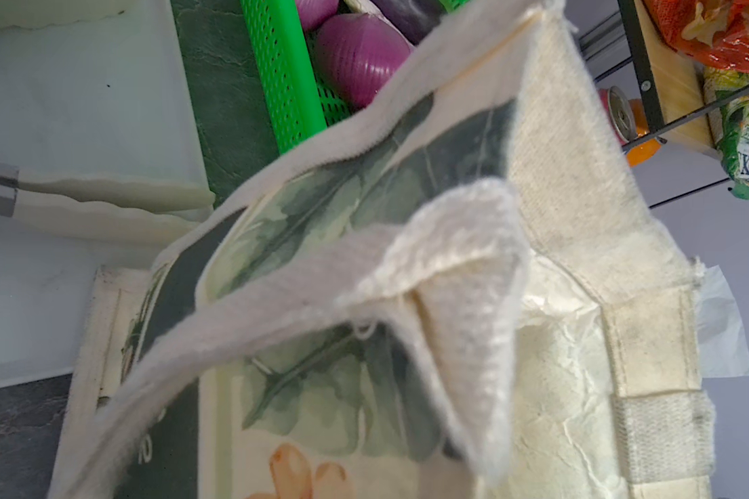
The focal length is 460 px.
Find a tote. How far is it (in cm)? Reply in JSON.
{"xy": [226, 493], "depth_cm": 11.6}
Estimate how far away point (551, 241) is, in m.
0.157
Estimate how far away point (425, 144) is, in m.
0.082
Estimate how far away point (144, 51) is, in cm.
29.3
